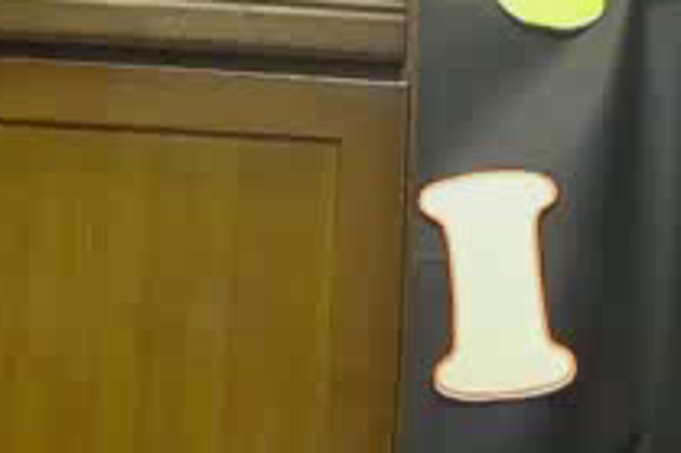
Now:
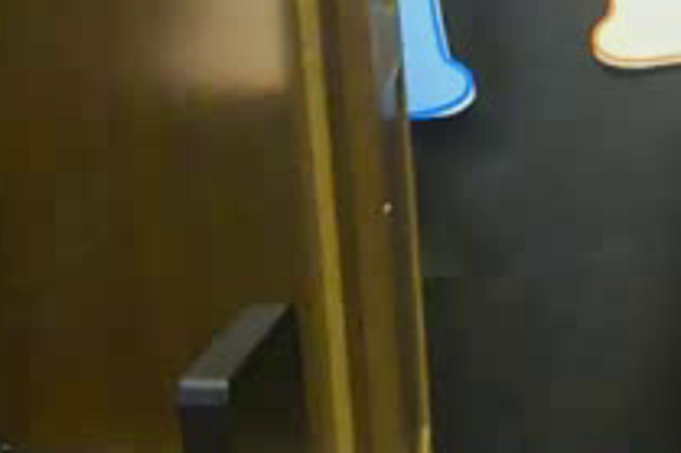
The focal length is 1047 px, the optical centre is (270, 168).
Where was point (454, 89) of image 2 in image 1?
hidden
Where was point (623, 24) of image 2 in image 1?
[462, 363]
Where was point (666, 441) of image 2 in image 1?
out of view
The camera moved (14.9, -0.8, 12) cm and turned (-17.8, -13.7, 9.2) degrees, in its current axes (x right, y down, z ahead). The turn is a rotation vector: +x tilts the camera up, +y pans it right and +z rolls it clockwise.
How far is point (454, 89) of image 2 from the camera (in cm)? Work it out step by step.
In image 1: hidden, so can't triangulate
Depth by eye ≈ 103.7 cm
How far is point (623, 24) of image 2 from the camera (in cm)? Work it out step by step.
In image 1: (462, 363)
Lens distortion: too large to triangulate
Depth by eye ≈ 100.9 cm
